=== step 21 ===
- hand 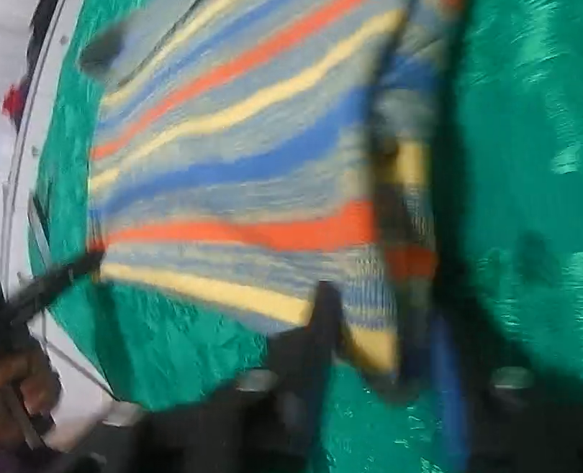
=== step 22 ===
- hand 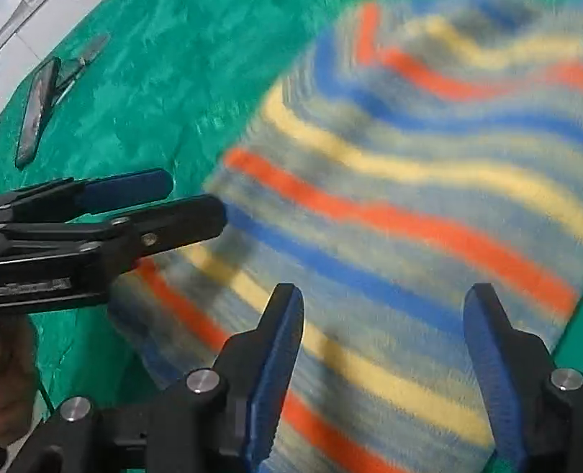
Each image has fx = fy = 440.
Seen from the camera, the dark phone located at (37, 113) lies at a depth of 52.0 cm.
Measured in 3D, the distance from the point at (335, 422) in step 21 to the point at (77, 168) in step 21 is 52.0 cm.
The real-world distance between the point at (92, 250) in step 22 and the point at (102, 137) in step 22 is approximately 26.6 cm.
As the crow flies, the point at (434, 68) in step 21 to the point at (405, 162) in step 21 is 3.3 cm.
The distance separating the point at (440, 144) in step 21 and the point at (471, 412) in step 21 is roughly 8.7 cm.
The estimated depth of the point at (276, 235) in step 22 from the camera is 20.6 cm.
